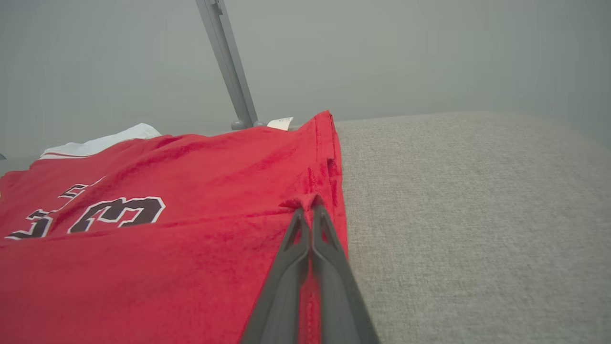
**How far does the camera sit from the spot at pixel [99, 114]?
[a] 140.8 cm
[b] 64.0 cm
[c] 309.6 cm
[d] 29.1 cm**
b

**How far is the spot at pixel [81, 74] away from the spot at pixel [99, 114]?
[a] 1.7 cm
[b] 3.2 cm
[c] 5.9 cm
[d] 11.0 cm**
d

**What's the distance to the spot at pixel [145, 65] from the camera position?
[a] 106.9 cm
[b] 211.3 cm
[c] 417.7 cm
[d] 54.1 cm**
d

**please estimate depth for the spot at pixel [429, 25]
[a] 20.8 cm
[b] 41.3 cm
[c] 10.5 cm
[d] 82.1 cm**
b

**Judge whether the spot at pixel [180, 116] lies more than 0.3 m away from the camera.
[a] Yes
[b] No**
a

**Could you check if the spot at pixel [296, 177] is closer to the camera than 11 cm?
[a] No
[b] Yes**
a

